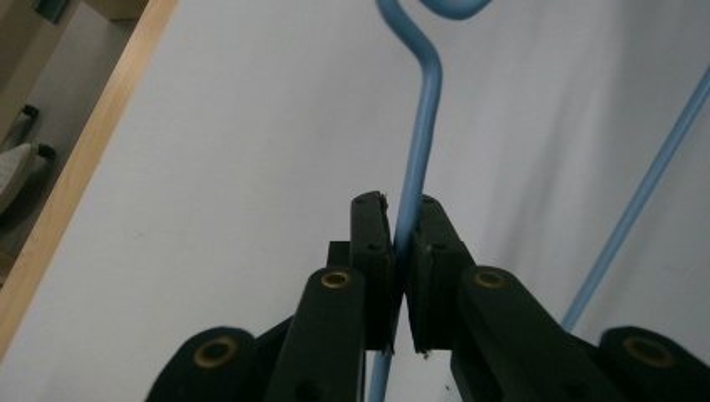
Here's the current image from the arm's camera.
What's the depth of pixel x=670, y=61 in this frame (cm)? 18.1 centimetres
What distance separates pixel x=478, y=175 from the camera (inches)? 7.9 inches
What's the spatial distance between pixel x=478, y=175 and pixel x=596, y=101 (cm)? 7.1 centimetres
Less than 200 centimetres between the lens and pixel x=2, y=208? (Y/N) Y
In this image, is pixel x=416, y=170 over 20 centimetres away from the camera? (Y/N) N
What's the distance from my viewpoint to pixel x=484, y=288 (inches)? 2.7 inches
